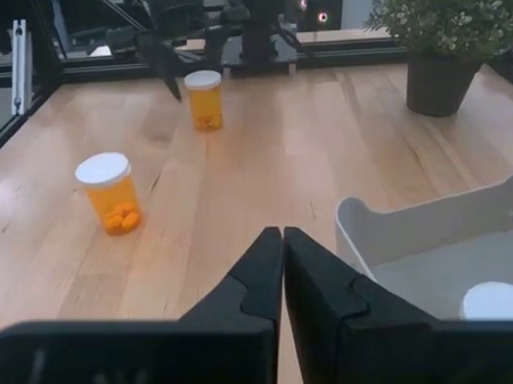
Suppose a cable pulls the white cap at (497, 301) and the pill bottle at (105, 170) toward the lens at the same speed. Does the white cap at (497, 301) arrive first?

Yes.

In the camera image, which way does the gripper travel when it goes straight from the white cap at (497, 301) over to the pill bottle at (105, 170): left or right?

Left.

Would a right-to-left scan of this photo reach the pill bottle at (105, 170) before the white cap at (497, 301)?

No.

